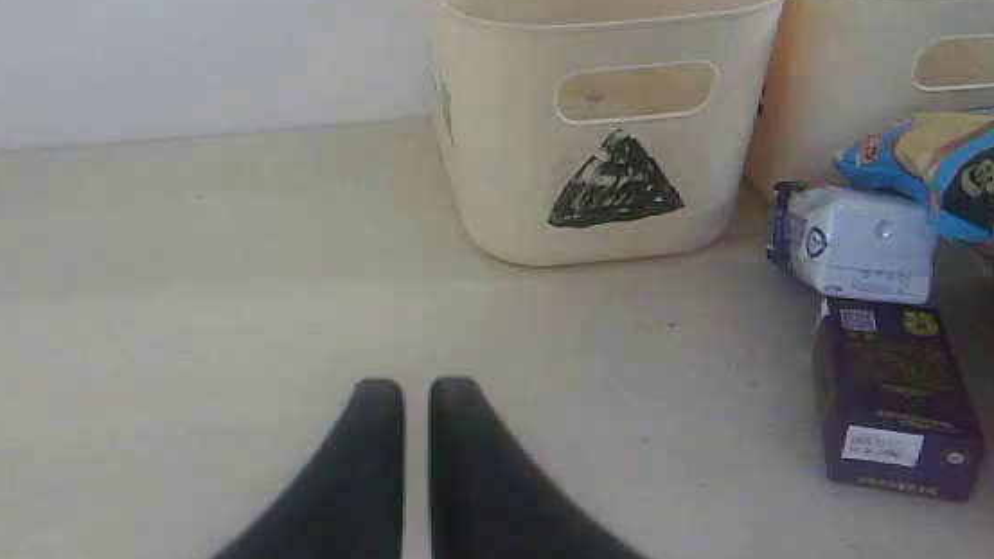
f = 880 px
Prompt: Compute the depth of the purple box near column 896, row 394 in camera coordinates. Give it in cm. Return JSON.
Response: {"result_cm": 34.4}

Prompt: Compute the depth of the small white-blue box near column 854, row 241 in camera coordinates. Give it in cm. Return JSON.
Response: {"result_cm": 38.0}

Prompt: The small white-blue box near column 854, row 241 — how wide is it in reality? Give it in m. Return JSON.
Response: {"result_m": 0.046}

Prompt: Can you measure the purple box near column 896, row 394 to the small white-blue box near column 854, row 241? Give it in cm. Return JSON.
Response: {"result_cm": 6.9}

